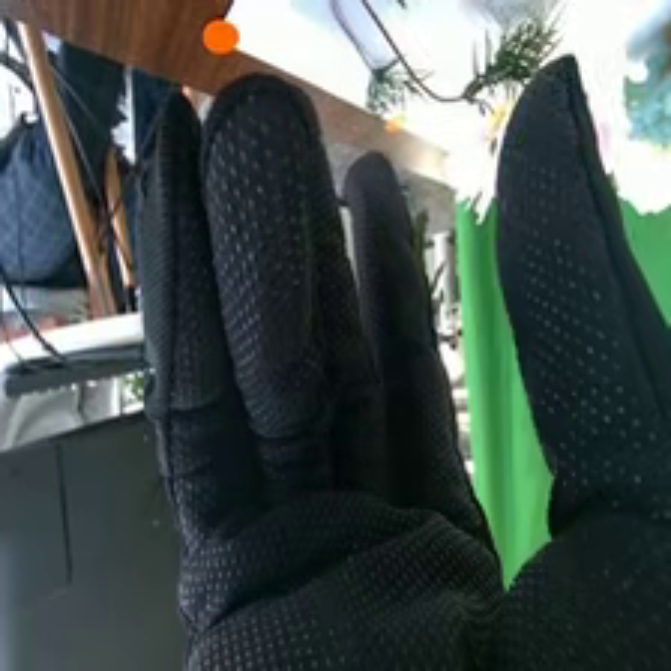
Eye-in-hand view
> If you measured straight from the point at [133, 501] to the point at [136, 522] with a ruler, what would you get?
23 millimeters
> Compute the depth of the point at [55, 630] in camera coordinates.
563 millimeters
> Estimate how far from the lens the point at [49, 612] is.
559 millimeters
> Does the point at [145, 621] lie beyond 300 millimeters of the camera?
yes
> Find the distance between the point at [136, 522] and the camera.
642 millimeters
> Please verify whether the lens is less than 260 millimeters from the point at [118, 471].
no
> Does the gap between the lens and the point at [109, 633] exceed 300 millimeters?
yes
